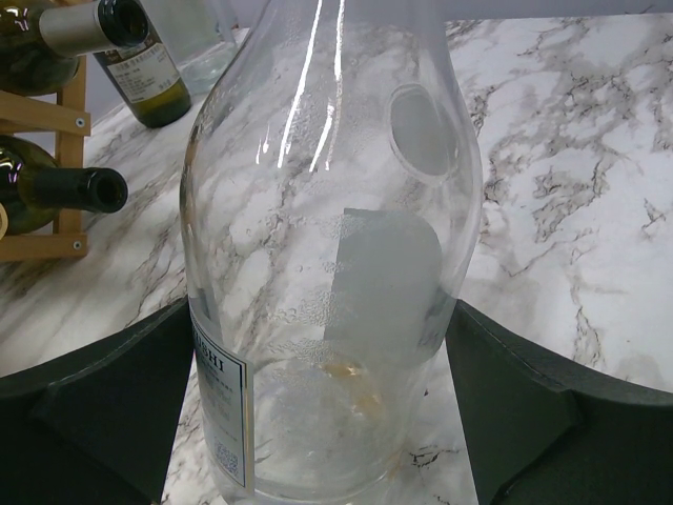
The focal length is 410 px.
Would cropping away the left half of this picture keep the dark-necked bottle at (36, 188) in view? no
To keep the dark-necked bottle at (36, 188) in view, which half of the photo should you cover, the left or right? right
